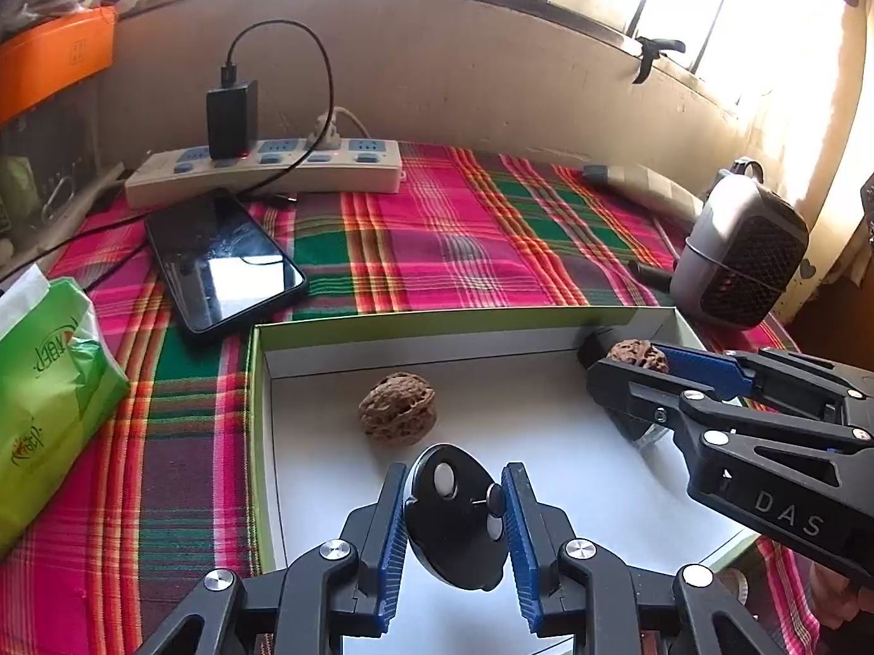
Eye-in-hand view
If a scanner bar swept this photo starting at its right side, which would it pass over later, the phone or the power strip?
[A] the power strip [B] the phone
B
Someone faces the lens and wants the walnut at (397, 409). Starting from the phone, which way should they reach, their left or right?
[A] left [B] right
A
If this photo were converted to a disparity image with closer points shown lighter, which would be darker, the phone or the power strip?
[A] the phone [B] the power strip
B
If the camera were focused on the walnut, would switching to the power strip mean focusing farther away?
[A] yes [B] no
A
